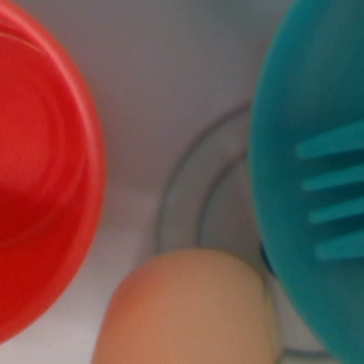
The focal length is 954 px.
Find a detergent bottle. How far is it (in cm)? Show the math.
Pixel: (181, 336)
Endpoints: (99, 335), (276, 335)
Size in pixels = 276 - 99 = 177 px
Physical size ≈ 2.8 cm
Depth = focal length · physical size / size in pixels = 954 · 2.8 / 177 = 15.1 cm
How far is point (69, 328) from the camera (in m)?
0.191
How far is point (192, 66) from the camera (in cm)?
18.3
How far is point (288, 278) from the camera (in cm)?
16.9
